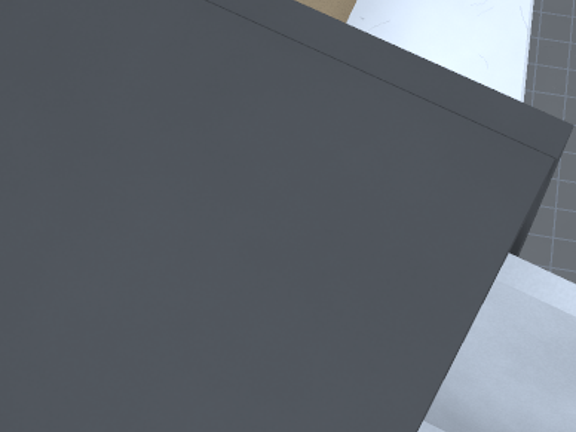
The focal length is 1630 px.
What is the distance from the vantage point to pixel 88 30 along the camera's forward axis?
0.377 metres

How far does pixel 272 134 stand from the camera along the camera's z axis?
0.367m

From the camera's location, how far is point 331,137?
368 millimetres

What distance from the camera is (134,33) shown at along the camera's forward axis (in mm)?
378

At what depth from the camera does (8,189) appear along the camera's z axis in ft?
1.170
